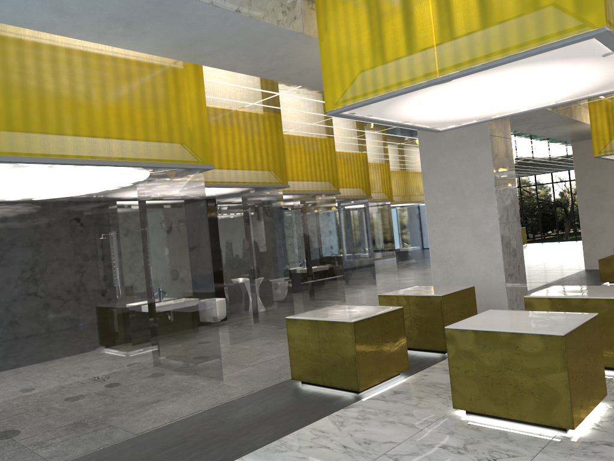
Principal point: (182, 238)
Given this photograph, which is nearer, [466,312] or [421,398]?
[421,398]

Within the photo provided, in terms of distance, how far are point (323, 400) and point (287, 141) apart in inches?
422

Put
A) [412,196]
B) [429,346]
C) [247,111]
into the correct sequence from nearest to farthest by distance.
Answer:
[429,346], [247,111], [412,196]

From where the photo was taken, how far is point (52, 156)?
7368 mm

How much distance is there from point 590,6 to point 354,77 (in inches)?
97.6

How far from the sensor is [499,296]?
38.1ft

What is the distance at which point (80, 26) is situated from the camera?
6.41m

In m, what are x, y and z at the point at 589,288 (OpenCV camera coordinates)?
(6.95, 0.86, 8.75)

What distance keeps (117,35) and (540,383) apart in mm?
6644

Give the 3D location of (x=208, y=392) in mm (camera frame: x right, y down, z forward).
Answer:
(424, 2606, 8636)

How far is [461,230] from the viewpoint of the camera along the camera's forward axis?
1212 centimetres

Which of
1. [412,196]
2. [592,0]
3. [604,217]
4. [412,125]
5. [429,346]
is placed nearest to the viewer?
[592,0]

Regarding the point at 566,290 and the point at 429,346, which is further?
the point at 429,346

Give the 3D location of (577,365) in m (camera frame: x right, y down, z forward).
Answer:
(4.53, 1.46, 5.88)

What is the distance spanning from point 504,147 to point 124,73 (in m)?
9.34

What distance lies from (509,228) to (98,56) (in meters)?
10.1

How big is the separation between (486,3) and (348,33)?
1.68 m

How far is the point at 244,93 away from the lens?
1190 centimetres

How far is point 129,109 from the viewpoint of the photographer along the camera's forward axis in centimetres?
829

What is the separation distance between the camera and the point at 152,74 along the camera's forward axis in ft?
28.4

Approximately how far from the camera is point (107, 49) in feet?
26.6

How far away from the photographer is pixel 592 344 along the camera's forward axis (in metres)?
6.33

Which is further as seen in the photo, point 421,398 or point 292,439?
point 421,398
